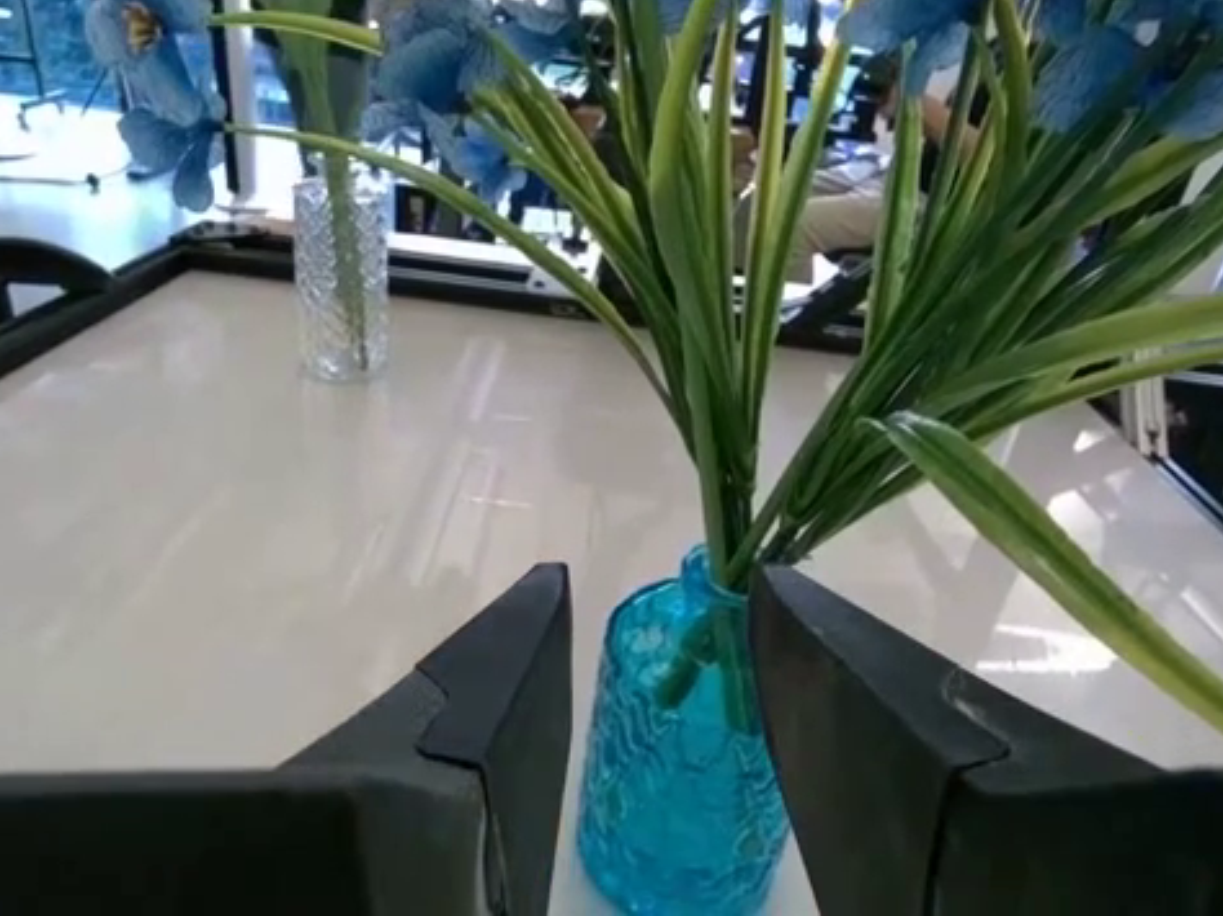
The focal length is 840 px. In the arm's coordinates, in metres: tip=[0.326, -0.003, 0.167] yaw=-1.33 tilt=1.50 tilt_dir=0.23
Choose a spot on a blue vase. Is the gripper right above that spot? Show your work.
Blue vase: at (682, 839)
Where the gripper would land: below the image
Gap right in the image ≈ 0.032 m
Gap up in the image ≈ 0.075 m
Image right, in the arm's axes = (cos(yaw), sin(yaw)) = (cos(-1.33), sin(-1.33)) = (0.238, -0.971)
Image up, in the arm's axes = (-sin(yaw), cos(yaw)) = (0.971, 0.238)
Move = gap right × image right + gap up × image up = 0.032 × (0.238, -0.971) + 0.075 × (0.971, 0.238) = (0.080, -0.013) m
Target = tip + move = (0.326, -0.003) + (0.080, -0.013) = (0.406, -0.016) m
Distance to move = √(0.080² + (-0.013)²) = 0.081 m
Lined up (within 0.02 m)? 0.081 ≥ 0.02, so no
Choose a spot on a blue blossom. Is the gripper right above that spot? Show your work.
Blue blossom: at (138, 34)
Where the gripper would land: below the image
Gap right in the image ≈ -0.110 m
Gap up in the image ≈ 0.098 m
Image right, in the arm's axes = (cos(yaw), sin(yaw)) = (cos(-1.33), sin(-1.33)) = (0.238, -0.971)
Image up, in the arm's axes = (-sin(yaw), cos(yaw)) = (0.971, 0.238)
Move = gap right × image right + gap up × image up = -0.110 × (0.238, -0.971) + 0.098 × (0.971, 0.238) = (0.069, 0.130) m
Target = tip + move = (0.326, -0.003) + (0.069, 0.130) = (0.395, 0.127) m
Distance to move = √(0.069² + 0.130²) = 0.147 m
Lined up (within 0.02 m)? 0.147 ≥ 0.02, so no
